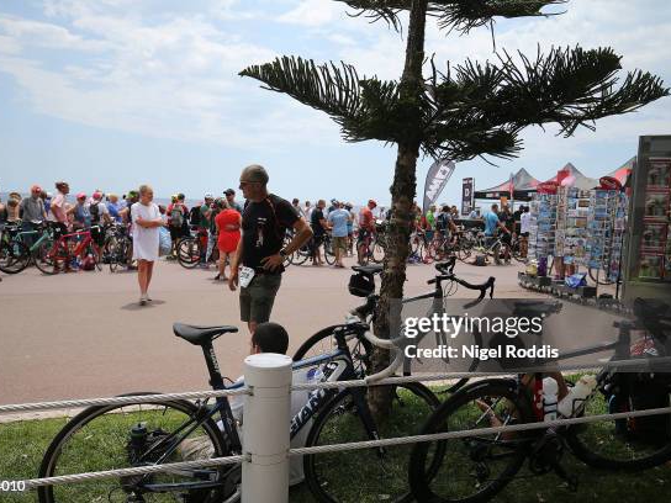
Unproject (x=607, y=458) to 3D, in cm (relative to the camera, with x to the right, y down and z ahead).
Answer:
(179, 136, 358)

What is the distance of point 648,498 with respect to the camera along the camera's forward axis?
3.24 m

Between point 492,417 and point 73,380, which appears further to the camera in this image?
point 73,380

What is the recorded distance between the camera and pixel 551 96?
3.23 m

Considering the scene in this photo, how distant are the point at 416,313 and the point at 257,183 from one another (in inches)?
70.2

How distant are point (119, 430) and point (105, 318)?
446cm

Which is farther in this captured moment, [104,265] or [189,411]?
[104,265]

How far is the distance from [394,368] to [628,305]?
2.06m

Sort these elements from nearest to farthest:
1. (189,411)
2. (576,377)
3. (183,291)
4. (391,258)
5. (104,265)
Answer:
(189,411), (391,258), (576,377), (183,291), (104,265)

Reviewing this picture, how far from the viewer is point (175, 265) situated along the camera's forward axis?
1399cm

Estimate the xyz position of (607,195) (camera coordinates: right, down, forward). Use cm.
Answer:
(507, -105, 1016)

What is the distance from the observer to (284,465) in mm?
2165

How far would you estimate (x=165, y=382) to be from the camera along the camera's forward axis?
5.03 meters

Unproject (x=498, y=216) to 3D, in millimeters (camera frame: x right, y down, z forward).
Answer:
(5707, -1228, 18933)

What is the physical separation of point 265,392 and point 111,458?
6.00 feet

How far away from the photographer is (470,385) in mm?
2932

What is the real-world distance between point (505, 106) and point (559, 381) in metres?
1.73

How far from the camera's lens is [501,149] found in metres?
3.36

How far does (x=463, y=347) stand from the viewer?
9.52 feet

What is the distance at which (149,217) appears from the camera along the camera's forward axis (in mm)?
8629

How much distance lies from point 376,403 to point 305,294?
257 inches

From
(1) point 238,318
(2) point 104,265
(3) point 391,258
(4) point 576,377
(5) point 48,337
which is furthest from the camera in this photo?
(2) point 104,265

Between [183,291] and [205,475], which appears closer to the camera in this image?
[205,475]
